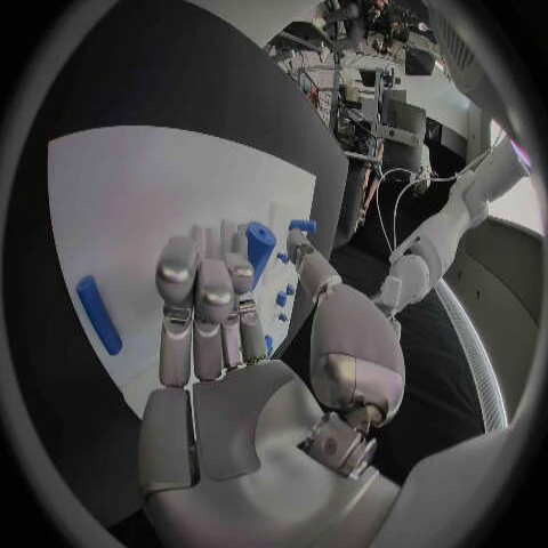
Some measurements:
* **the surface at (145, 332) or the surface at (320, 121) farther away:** The surface at (320, 121)
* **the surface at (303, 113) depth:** 19.4 cm
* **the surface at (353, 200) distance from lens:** 118.1 cm
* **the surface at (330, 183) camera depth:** 39.8 cm
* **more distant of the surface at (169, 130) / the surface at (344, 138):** The surface at (344, 138)
